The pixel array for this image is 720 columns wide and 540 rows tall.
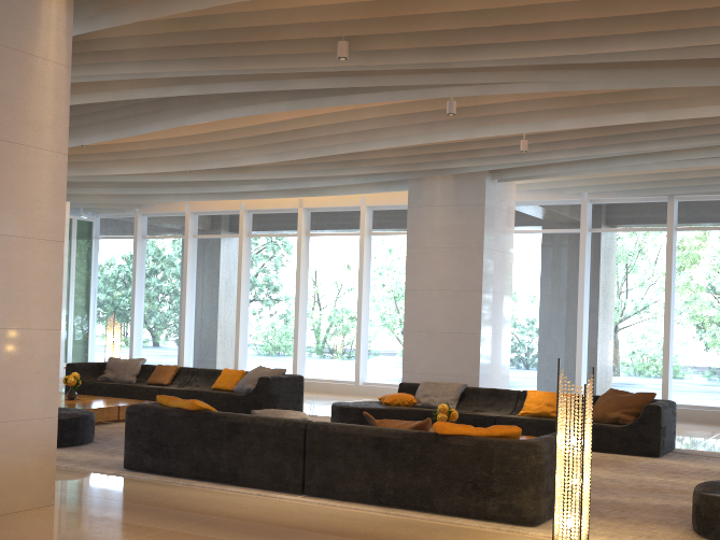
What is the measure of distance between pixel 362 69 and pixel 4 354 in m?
3.73

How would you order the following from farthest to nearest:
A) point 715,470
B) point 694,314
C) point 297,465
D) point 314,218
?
point 314,218 > point 694,314 > point 715,470 > point 297,465

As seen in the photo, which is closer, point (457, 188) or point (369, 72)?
point (369, 72)

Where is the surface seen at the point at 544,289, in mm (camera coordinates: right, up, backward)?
(3104, -339, -16091)

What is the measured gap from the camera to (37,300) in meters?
6.62

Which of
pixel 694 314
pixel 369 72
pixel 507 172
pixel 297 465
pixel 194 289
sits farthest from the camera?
pixel 194 289

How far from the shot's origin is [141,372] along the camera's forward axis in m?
14.7

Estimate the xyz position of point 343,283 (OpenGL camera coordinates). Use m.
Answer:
(-0.31, -0.26, -18.00)

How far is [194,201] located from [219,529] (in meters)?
14.0

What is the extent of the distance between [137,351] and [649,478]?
13662 mm

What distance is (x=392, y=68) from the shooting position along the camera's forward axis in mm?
8071

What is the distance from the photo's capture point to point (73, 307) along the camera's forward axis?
20.3 meters

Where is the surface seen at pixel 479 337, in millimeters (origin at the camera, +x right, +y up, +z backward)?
(1725, -974, -13749)

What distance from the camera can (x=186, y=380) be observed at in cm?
1418

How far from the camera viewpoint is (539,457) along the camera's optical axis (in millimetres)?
6468

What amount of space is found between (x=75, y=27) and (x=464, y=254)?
769cm

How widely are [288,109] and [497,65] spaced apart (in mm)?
2698

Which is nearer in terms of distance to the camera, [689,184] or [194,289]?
[689,184]

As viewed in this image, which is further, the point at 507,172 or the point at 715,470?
the point at 507,172

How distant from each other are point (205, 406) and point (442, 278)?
22.0 feet

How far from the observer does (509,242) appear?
1474cm

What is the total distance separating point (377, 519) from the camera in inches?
261

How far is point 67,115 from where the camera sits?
6.88 metres
